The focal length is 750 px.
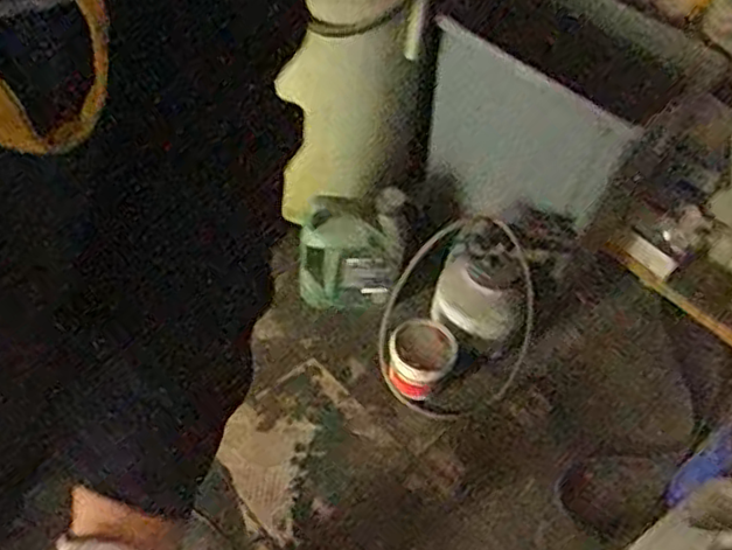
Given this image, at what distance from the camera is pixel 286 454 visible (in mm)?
1428

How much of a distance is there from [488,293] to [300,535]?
1.884 ft

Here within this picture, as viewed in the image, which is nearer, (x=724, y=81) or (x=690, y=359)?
(x=724, y=81)

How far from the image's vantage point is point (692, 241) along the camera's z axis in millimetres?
1639

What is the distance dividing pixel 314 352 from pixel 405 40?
0.641m

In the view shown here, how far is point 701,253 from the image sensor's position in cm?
164.0

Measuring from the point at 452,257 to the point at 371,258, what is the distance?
16.2cm

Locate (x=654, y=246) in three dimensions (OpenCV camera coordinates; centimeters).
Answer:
(63.2, -6.0, 167.2)

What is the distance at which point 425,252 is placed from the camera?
1.540m

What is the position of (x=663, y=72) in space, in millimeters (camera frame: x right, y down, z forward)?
(589, -398, 1531)

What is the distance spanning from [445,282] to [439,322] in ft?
0.287

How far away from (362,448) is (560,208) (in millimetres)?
619

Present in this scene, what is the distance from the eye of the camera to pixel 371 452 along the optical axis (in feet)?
4.822

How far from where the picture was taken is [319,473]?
142.0 cm

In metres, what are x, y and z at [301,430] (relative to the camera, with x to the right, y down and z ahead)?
(-0.127, 0.308, 1.465)

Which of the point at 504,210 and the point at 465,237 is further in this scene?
the point at 504,210

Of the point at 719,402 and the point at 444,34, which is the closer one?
the point at 444,34

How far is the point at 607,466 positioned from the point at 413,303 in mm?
504

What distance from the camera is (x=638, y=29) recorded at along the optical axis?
150.4cm

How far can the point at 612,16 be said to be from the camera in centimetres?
152.9

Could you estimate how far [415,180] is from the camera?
5.123 feet
